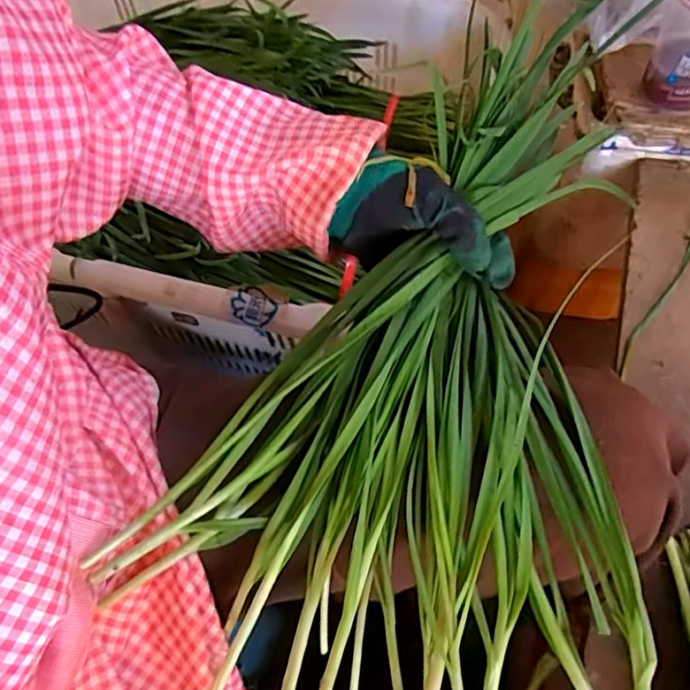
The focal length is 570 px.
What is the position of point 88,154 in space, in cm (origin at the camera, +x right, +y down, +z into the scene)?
(-15.1, -11.1, 35.1)

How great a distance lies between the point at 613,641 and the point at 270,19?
2.406ft

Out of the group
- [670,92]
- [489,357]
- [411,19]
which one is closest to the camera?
[489,357]

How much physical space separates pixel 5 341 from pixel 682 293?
1.636 feet

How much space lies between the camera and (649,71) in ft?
1.604

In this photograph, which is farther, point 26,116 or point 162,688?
point 162,688

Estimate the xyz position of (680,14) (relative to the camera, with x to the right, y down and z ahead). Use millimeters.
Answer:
(287, -279, 490)

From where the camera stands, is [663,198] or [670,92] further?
[663,198]

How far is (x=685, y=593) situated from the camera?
34.2 cm

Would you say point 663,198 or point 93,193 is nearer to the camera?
point 93,193

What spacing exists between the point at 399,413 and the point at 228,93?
22.4 centimetres

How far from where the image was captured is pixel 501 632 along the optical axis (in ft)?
0.930

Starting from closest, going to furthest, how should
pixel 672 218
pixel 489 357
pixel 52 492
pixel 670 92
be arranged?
1. pixel 52 492
2. pixel 489 357
3. pixel 670 92
4. pixel 672 218

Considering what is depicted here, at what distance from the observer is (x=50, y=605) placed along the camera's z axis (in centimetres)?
25.7

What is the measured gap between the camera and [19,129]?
267 mm

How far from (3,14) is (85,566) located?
271 mm

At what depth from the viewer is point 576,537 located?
0.297 meters

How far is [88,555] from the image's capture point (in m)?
0.326

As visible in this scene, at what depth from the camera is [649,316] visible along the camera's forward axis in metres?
0.479

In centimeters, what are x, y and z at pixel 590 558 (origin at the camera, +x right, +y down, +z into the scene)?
(13.1, 11.4, 29.3)

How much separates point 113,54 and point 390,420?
264 mm

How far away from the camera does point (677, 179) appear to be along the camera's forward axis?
0.555 metres

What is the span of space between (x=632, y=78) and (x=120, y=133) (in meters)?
0.462
